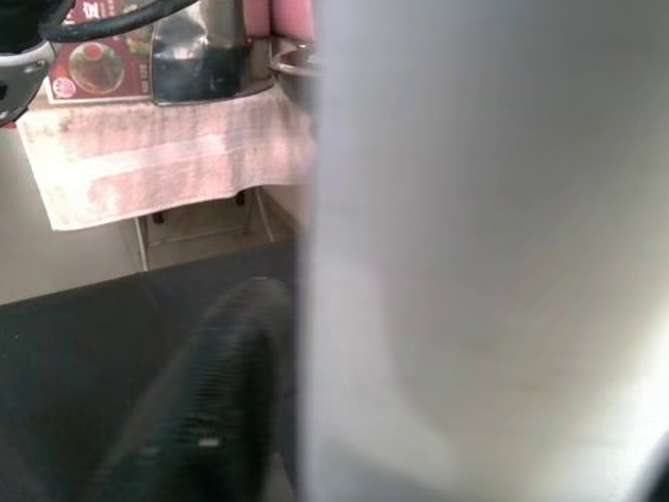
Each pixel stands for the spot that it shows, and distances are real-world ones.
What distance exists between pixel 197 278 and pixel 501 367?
0.370m

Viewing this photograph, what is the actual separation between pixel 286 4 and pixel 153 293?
0.734 metres

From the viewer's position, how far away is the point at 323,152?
0.052m

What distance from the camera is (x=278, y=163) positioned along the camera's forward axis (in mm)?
1002

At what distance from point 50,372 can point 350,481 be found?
0.310 metres

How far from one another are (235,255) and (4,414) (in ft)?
0.663

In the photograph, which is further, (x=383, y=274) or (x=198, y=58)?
(x=198, y=58)

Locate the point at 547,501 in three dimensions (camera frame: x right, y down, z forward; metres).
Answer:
(0.026, 0.031, 0.059)

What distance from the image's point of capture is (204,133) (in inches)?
35.76

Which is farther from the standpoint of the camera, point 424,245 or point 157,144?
point 157,144

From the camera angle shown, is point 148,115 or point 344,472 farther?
point 148,115

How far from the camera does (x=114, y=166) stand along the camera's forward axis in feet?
2.842

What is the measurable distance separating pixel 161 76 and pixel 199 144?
5.37 inches

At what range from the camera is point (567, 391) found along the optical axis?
5.4cm

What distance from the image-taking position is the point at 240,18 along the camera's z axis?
882 mm

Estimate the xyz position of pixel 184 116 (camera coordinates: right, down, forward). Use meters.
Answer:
(-0.276, -0.247, 0.880)

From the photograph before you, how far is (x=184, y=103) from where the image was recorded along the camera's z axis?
86.9 cm

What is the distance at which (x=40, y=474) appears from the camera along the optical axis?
24.7cm

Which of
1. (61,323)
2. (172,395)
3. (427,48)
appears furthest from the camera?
(61,323)

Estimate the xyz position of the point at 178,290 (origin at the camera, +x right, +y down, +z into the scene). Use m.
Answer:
(-0.124, 0.031, 0.385)

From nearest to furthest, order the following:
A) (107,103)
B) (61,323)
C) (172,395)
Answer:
(172,395)
(61,323)
(107,103)

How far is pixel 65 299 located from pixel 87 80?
58.7cm

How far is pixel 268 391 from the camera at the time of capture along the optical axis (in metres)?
0.072
